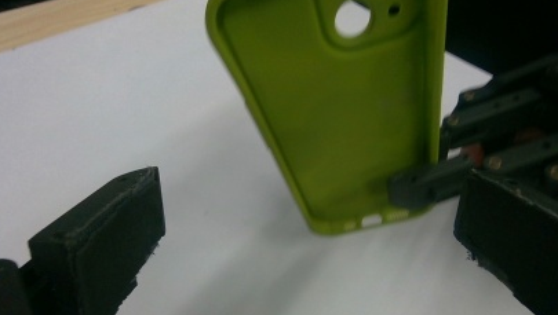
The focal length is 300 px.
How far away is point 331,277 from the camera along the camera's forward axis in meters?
0.204

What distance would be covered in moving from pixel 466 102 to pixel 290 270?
0.491 ft

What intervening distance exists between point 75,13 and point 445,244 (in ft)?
1.512

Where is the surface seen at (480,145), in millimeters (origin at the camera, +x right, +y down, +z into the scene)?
(117, -7, 171)

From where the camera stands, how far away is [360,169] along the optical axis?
15.3 centimetres

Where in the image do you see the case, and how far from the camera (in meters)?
(342, 110), 0.127 meters

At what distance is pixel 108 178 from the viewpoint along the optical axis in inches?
8.51

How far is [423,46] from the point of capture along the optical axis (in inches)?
4.36

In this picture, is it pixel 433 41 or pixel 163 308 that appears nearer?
pixel 433 41

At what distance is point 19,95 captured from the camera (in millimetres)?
245

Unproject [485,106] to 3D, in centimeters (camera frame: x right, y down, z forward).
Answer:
(11.2, -2.8, 16.0)

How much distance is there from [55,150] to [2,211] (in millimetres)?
51

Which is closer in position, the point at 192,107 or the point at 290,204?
the point at 290,204

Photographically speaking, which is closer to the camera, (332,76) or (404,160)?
(332,76)

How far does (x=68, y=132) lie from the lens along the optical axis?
232mm

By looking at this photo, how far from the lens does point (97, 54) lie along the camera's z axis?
289 mm

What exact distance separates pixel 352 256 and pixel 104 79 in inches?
10.30

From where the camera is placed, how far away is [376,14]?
0.342 ft
